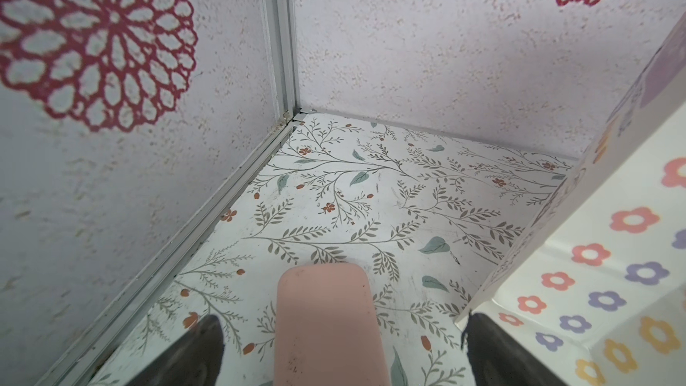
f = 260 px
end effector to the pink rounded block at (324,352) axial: 37 millimeters
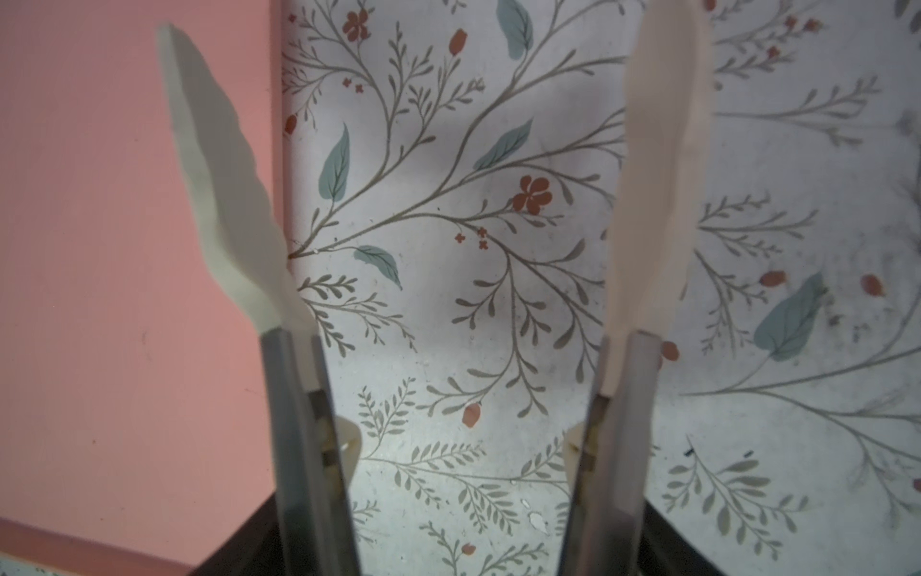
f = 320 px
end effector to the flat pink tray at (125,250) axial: 99 millimeters
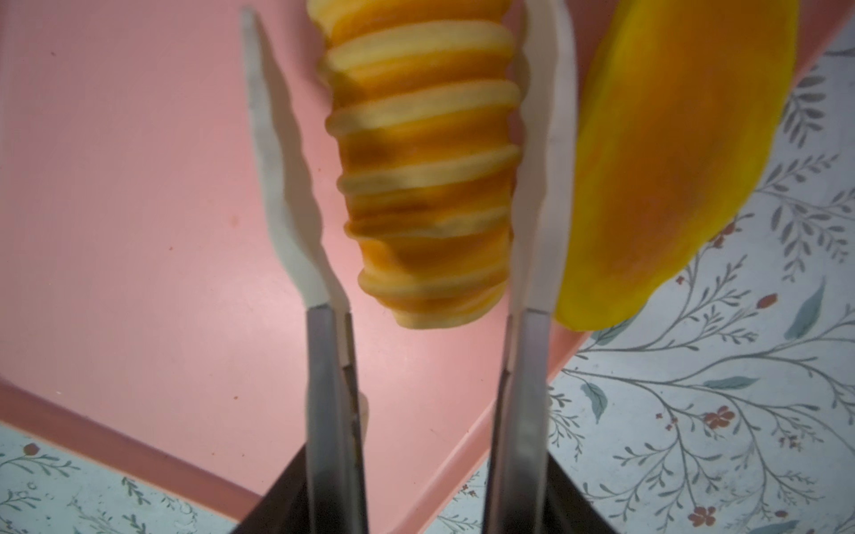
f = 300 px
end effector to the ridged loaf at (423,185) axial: 30 millimeters
